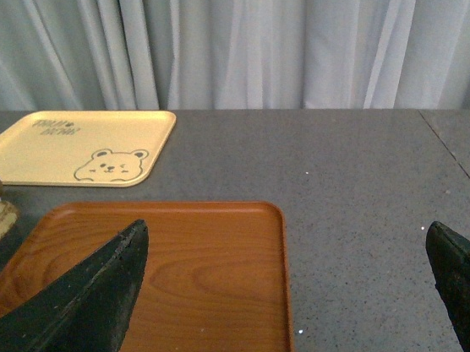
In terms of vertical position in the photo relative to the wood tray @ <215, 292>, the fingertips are further up.
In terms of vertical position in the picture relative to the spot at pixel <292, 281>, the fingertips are further up.
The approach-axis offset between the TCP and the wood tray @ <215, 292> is 6.0 inches.
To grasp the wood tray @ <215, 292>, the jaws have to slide left.
